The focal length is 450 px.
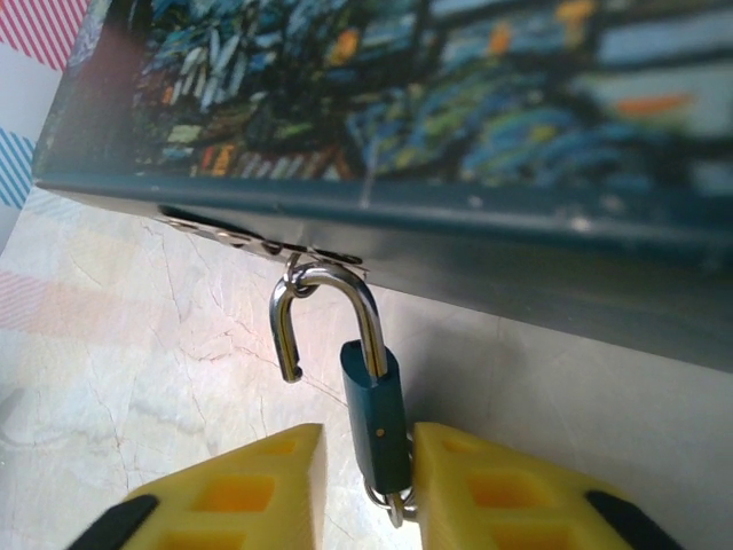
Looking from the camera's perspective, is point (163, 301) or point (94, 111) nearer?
point (94, 111)

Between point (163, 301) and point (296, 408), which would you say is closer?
point (296, 408)

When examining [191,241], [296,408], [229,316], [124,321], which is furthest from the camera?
[124,321]

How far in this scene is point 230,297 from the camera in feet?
0.579

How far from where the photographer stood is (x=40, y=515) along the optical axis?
244 mm

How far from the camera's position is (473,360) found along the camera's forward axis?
4.07 inches

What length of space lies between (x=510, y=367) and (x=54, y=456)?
10.69 inches

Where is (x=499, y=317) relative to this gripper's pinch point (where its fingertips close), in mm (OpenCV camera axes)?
(30, -26, 9)

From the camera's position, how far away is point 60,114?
11.0 centimetres

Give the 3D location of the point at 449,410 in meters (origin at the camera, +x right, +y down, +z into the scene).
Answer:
(0.020, 0.031, 0.104)

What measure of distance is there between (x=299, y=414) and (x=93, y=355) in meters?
0.178

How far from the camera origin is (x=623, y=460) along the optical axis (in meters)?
0.080

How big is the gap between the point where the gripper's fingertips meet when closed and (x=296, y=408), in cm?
4.9

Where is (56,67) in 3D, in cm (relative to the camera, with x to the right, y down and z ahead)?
(-35.1, -24.2, 51.4)

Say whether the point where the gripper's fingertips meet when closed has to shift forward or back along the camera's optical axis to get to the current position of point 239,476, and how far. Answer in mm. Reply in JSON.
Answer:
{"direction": "back", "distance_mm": 22}

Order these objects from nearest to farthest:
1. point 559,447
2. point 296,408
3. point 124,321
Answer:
point 559,447 → point 296,408 → point 124,321

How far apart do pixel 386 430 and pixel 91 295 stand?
263 mm

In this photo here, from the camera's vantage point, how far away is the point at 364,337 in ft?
0.274

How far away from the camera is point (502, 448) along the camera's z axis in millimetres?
77

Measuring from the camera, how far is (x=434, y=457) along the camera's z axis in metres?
0.074

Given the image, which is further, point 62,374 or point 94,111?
point 62,374

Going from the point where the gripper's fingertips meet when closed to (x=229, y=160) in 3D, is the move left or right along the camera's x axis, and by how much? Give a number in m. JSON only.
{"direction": "left", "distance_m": 0.020}

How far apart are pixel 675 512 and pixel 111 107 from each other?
12.8 centimetres

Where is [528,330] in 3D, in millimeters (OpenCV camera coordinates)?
(36, 12, 97)

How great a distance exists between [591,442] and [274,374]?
0.315ft

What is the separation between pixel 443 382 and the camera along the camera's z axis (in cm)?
10.7

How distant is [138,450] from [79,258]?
0.184m
